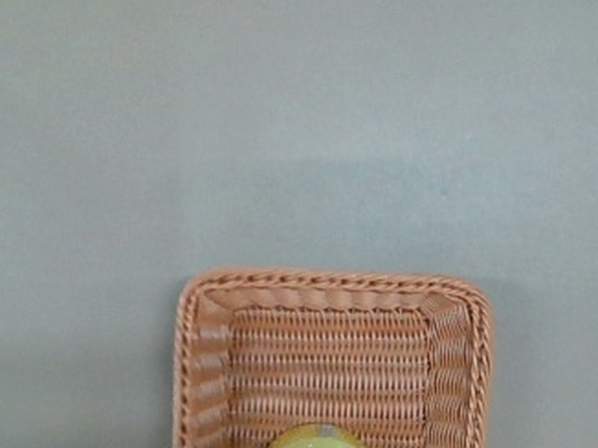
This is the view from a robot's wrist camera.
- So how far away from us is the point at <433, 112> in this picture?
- 599 mm
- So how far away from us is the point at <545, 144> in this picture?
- 596 mm
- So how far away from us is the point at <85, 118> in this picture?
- 602 mm
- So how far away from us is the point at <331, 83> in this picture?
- 600 mm
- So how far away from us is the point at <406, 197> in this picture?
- 598 mm
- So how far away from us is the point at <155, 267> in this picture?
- 597 mm
